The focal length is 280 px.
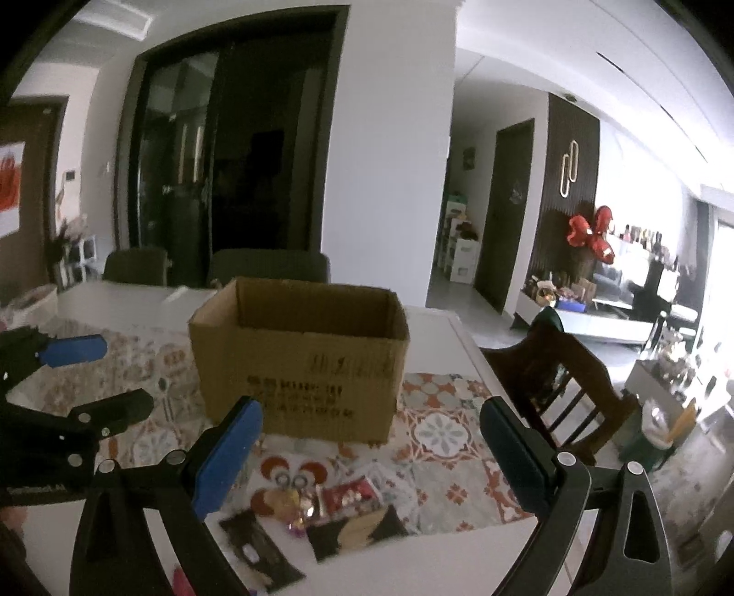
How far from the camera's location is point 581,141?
1.68 m

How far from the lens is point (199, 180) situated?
1346 mm

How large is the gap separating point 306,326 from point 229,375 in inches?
6.09

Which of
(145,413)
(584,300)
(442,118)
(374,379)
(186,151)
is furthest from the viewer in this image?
(584,300)

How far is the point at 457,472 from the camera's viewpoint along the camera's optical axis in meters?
0.29

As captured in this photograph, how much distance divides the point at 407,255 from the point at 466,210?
294.0 centimetres

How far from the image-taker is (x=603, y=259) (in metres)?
1.82

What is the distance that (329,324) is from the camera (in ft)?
1.34

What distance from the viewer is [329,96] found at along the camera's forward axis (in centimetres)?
108.9

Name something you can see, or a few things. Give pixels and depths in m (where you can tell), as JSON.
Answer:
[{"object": "white table", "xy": [115, 298]}, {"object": "red packet", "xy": [351, 493], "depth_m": 0.240}, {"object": "open brown cardboard box", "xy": [303, 362], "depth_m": 0.266}, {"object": "wooden chair", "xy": [564, 367]}, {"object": "gold-wrapped sweet", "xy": [280, 502], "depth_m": 0.217}]

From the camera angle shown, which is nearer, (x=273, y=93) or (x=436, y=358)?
(x=436, y=358)

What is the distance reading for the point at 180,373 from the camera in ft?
1.27

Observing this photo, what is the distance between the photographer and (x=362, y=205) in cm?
134.7

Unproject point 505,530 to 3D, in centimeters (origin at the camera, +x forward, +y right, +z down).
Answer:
(20.9, 14.2, 22.8)

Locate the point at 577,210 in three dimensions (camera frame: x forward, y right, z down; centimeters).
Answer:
(196.8, 190.0, -97.5)

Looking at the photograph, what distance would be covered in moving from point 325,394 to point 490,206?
11.545ft

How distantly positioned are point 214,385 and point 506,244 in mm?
3064

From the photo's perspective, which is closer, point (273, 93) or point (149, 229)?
point (273, 93)
